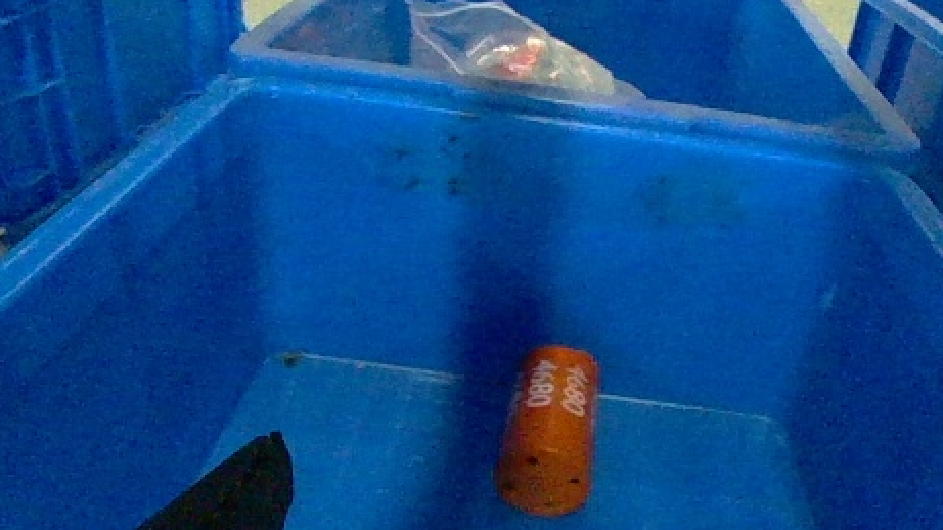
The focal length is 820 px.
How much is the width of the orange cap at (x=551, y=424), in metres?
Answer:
Approximately 0.042 m
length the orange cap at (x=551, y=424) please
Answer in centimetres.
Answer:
Approximately 8.9 cm
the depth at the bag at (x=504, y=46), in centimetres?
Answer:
Approximately 63.4 cm
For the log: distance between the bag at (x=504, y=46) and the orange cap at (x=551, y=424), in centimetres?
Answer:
Approximately 34.6 cm
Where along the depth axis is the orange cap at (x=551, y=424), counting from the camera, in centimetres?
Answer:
Approximately 39.7 cm
